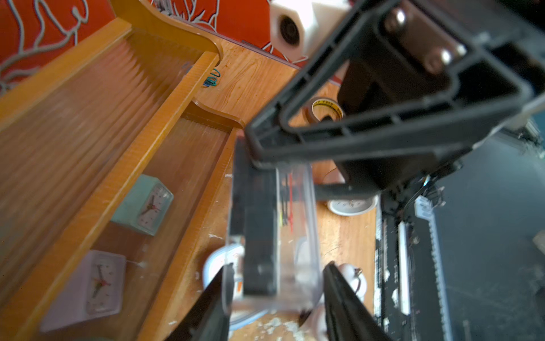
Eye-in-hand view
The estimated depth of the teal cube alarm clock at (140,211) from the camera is two hundred thirty millimetres.
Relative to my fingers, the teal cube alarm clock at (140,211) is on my left.
